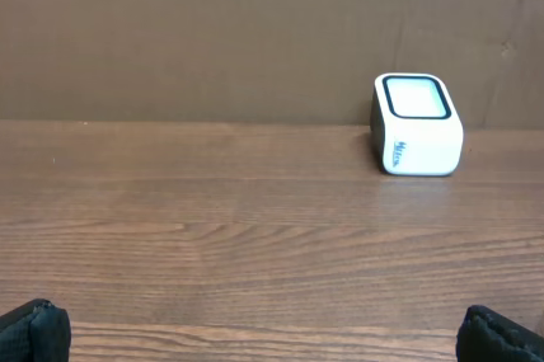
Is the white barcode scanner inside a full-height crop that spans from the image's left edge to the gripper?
No
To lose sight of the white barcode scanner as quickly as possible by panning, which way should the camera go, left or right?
Left
